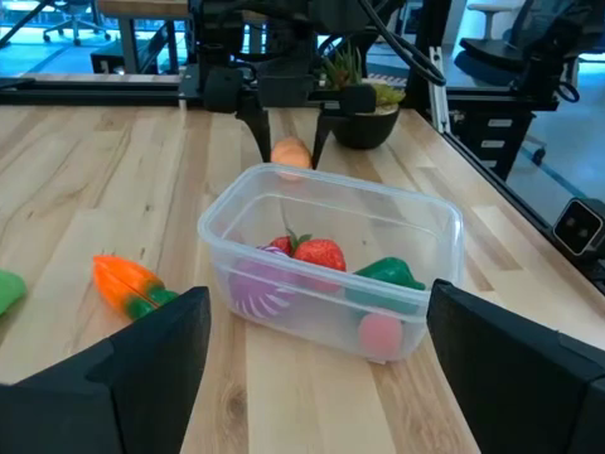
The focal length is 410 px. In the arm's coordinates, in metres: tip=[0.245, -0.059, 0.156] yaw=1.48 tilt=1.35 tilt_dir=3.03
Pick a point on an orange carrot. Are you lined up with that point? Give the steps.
Orange carrot: at (130, 280)
Spot straight below the gripper: below the image
Error right in the image ≈ -0.111 m
Error up in the image ≈ 0.154 m
Image right, in the arm's axes = (cos(yaw), sin(yaw)) = (cos(1.48), sin(1.48)) = (0.091, 0.996)
Image up, in the arm's axes = (-sin(yaw), cos(yaw)) = (-0.996, 0.091)
Move = error right * image right + error up * image up = -0.111 * (0.091, 0.996) + 0.154 * (-0.996, 0.091) = (-0.163, -0.097) m
Goal = tip + move = (0.245, -0.059) + (-0.163, -0.097) = (0.082, -0.156) m
Length of the move = sqrt((-0.163)^2 + (-0.097)^2) = 0.190 m
Lined up (within 0.02 m)? 0.190 >= 0.02, so no
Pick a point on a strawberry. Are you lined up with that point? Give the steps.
Strawberry: at (320, 252)
Spot straight below the gripper: below the image
Error right in the image ≈ 0.032 m
Error up in the image ≈ 0.183 m
Image right, in the arm's axes = (cos(yaw), sin(yaw)) = (cos(1.48), sin(1.48)) = (0.091, 0.996)
Image up, in the arm's axes = (-sin(yaw), cos(yaw)) = (-0.996, 0.091)
Move = error right * image right + error up * image up = 0.032 * (0.091, 0.996) + 0.183 * (-0.996, 0.091) = (-0.179, 0.049) m
Goal = tip + move = (0.245, -0.059) + (-0.179, 0.049) = (0.066, -0.010) m
Length of the move = sqrt((-0.179)^2 + 0.049^2) = 0.186 m
Lined up (within 0.02 m)? 0.186 >= 0.02, so no
